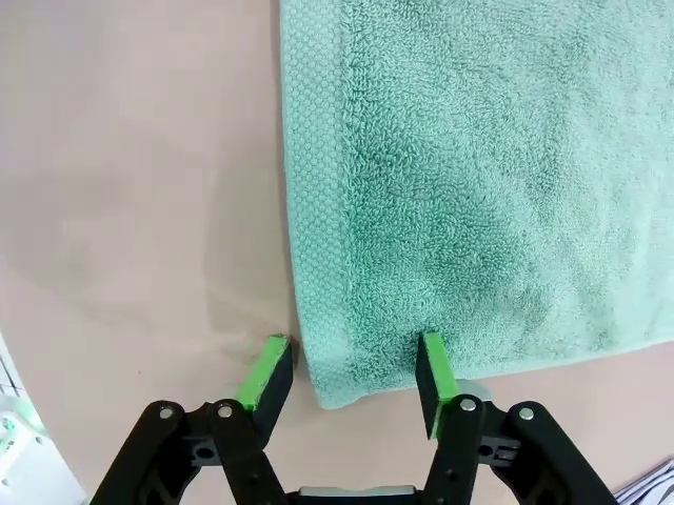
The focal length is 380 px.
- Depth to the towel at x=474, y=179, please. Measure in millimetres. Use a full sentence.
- The towel at x=474, y=179 appears at a camera distance of 131 mm.
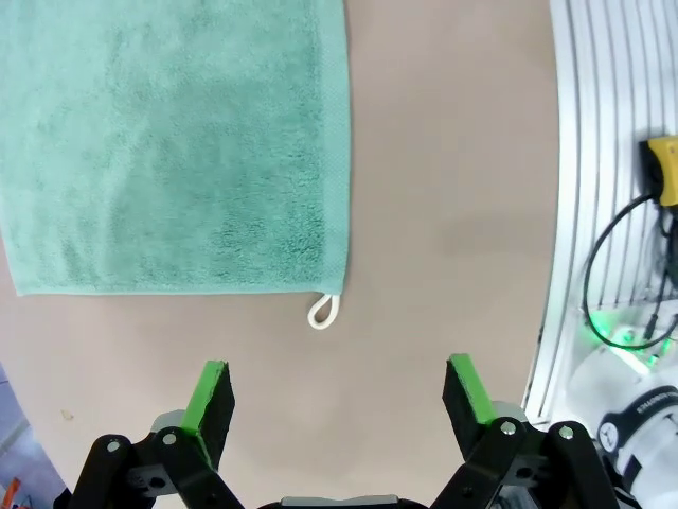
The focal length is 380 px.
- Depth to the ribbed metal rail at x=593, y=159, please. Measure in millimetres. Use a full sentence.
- The ribbed metal rail at x=593, y=159 appears at a camera distance of 371 mm.
